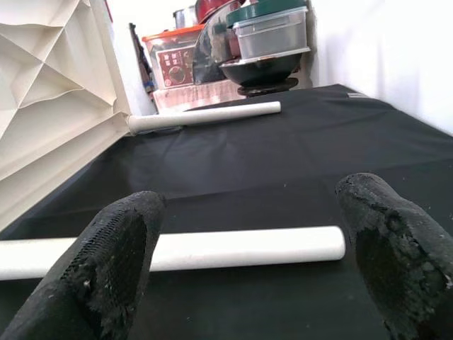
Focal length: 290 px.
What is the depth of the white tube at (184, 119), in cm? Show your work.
Actual span ~ 36.8 cm
Endpoints: (129, 125), (280, 110)
Span in the image = sqrt((280 - 129)**2 + (125 - 110)**2) = 152 px
Depth = focal length * actual span / span in the image = 290 * 36.8 / 152 = 70.2 cm
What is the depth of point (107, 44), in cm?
62.6
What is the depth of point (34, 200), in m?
0.411
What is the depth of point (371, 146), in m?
0.423
